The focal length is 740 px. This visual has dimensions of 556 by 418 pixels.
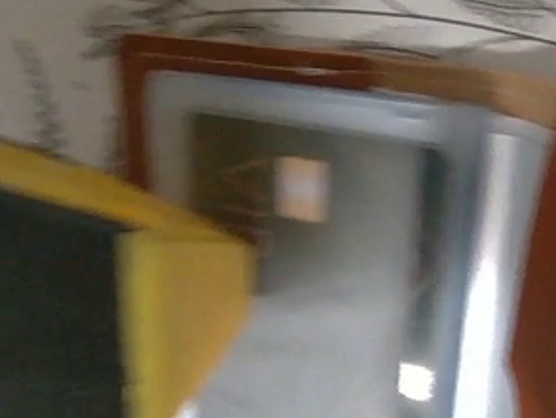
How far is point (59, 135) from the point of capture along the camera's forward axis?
7.09 inches

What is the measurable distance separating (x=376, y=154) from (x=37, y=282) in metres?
0.056

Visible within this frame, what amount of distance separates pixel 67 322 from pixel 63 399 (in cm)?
1.2

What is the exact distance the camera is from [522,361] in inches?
5.14

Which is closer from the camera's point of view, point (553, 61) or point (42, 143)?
point (553, 61)

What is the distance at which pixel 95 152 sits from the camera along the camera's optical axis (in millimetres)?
176

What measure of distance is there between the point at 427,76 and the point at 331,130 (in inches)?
0.76

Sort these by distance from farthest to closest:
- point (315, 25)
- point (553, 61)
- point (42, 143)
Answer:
point (42, 143), point (315, 25), point (553, 61)

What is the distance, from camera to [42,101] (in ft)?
0.591

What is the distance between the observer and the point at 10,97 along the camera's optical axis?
0.185 m

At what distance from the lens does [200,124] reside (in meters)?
0.143

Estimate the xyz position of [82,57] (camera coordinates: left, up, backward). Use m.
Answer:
(0.041, 0.032, -0.170)

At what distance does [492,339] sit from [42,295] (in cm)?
7.8

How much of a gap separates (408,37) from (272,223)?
4.0 centimetres

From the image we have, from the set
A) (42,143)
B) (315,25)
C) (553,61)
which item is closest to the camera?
(553,61)

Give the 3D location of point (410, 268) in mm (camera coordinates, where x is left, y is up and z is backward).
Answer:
(-23, -10, -124)

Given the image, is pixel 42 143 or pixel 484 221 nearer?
pixel 484 221

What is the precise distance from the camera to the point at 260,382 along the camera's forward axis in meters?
0.148

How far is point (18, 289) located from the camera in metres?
0.099

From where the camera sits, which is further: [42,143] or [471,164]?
[42,143]

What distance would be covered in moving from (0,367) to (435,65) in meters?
0.083

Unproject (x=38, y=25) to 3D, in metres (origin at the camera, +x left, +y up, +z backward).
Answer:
(0.052, 0.039, -0.174)

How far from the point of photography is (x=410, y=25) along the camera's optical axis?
0.422 feet
